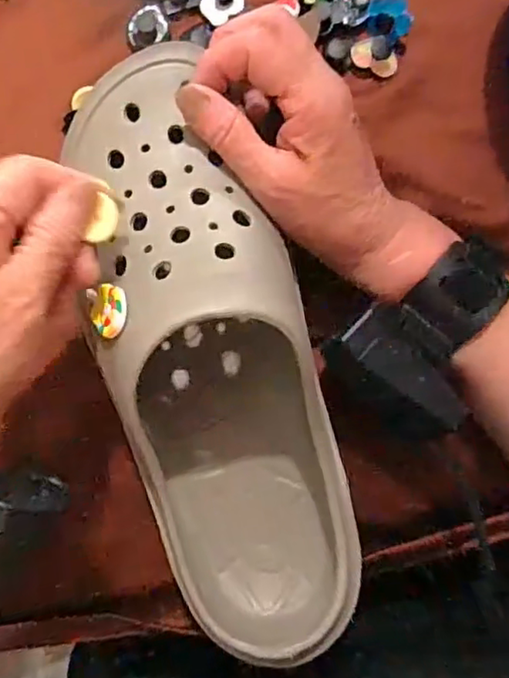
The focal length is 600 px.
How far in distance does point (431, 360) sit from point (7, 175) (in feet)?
0.69

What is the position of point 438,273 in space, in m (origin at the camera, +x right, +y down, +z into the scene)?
(0.086, -0.031, 0.290)

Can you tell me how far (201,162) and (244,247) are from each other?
0.167 ft

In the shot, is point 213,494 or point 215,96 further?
point 213,494

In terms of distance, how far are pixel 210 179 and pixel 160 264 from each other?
5.0 centimetres

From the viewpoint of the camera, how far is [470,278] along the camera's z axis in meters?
0.29

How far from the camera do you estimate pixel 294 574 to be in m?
0.30

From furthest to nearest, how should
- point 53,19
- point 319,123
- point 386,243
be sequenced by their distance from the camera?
point 53,19 > point 386,243 > point 319,123

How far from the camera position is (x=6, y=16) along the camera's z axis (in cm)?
33.7

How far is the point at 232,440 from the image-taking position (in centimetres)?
31.3

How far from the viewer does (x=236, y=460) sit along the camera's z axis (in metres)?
0.31

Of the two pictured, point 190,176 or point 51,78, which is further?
point 51,78

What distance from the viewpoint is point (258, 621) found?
298 millimetres

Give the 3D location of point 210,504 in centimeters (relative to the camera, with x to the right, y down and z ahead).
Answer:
(-2.4, 8.4, 30.9)

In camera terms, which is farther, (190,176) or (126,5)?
(126,5)

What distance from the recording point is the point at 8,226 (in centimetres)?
21.8

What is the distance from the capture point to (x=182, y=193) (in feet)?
0.90

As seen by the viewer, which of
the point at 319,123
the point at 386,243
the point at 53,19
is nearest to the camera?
the point at 319,123

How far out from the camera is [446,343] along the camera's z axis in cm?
29.7

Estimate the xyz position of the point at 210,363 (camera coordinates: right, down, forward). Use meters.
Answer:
(-0.024, 0.013, 0.315)

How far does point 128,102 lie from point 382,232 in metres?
0.14

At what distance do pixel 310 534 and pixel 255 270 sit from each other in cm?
13.8

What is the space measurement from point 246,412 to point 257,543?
0.215ft
